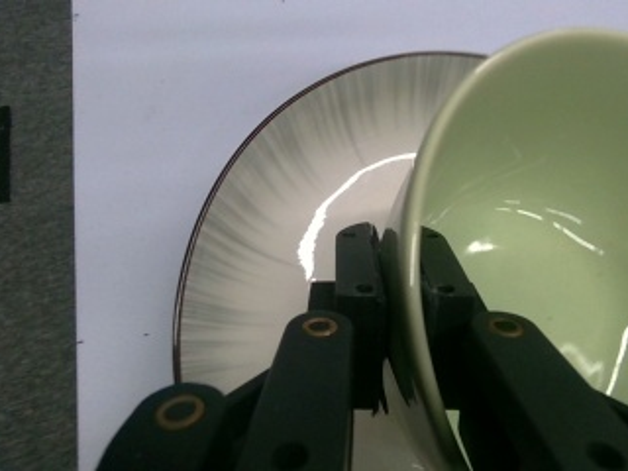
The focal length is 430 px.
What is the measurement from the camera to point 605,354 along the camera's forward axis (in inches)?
5.19

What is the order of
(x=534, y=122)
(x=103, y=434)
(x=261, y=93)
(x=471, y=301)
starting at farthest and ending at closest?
(x=261, y=93), (x=103, y=434), (x=534, y=122), (x=471, y=301)

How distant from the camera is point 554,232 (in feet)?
0.43

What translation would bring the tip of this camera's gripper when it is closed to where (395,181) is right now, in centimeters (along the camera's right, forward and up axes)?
(1.3, 4.3, 2.7)

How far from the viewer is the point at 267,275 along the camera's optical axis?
138 mm

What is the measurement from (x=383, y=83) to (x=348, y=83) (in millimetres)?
14

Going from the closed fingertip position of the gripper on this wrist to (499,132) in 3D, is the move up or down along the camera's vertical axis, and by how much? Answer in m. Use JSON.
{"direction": "up", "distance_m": 0.032}

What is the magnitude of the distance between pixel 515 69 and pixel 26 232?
3.099ft

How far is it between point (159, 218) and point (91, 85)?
60mm

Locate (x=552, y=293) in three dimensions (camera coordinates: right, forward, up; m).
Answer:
(0.079, 0.135, -0.019)

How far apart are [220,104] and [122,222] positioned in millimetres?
57

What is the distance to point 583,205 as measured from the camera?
0.12m

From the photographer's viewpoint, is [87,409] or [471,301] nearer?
[471,301]

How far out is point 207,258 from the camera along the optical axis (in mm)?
123

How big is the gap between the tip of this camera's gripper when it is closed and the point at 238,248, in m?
0.04

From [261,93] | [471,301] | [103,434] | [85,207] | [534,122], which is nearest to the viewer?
[471,301]

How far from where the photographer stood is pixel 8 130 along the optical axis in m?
0.89

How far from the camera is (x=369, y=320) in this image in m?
0.07

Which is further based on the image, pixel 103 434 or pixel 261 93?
pixel 261 93

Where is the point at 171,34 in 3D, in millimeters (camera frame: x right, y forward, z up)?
(-57, 174, 81)

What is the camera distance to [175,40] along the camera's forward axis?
173 mm

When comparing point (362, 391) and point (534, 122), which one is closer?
point (362, 391)

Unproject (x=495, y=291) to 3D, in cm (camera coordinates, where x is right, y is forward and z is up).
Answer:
(5.9, 13.5, -1.8)

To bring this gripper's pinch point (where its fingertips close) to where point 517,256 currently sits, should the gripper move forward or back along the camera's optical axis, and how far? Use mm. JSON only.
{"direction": "forward", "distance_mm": 22}

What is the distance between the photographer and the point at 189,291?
11.9 centimetres

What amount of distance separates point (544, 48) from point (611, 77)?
2.0cm

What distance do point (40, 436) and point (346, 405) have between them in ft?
2.89
